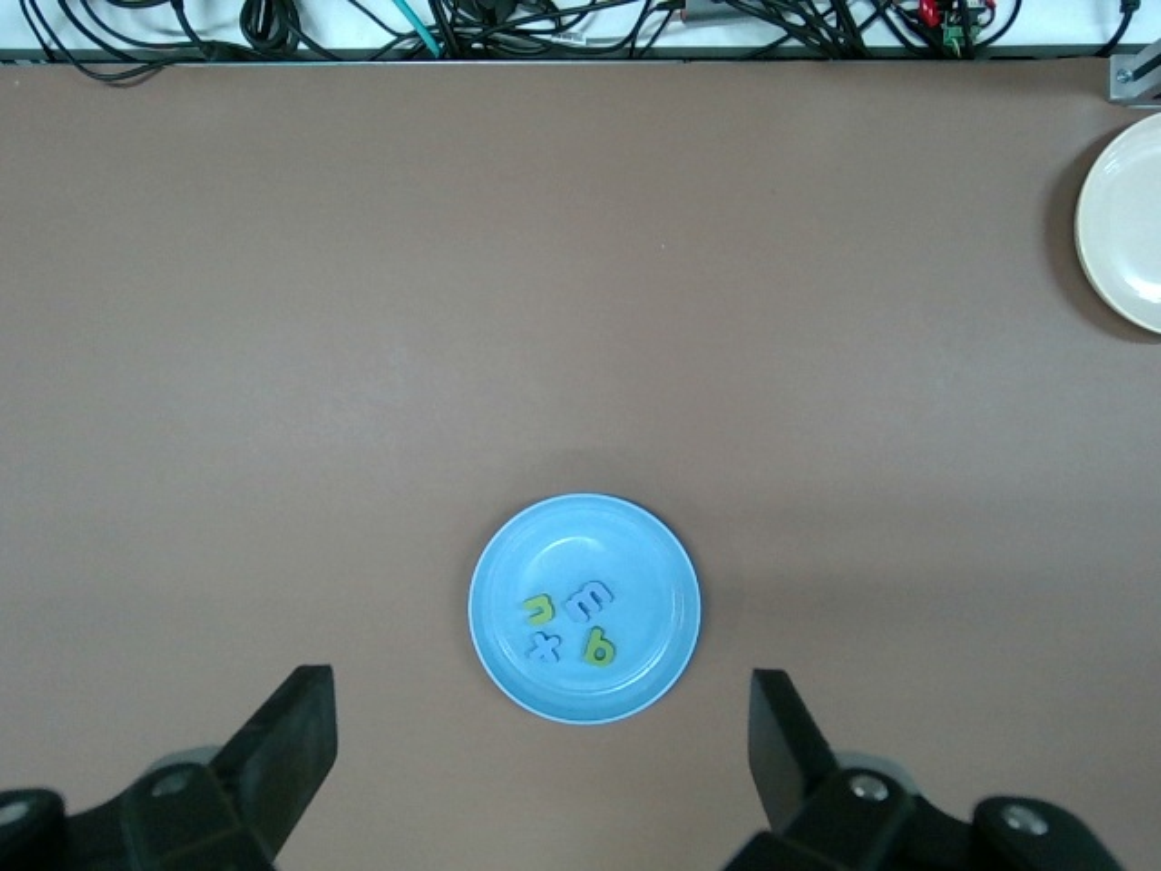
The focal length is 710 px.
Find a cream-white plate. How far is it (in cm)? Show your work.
Pixel: (1134, 218)
Edge pixels: (1117, 137), (1117, 313)
Size in the image = 313 - 137 = 176 px
Actual size ≈ 15.5 cm
Depth = focal length · actual size / size in the image = 710 · 15.5 / 176 = 62.5 cm
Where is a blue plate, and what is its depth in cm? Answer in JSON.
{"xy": [661, 636], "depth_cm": 62.1}
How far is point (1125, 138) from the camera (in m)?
0.616
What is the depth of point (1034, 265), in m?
0.631
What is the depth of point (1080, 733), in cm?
62.6
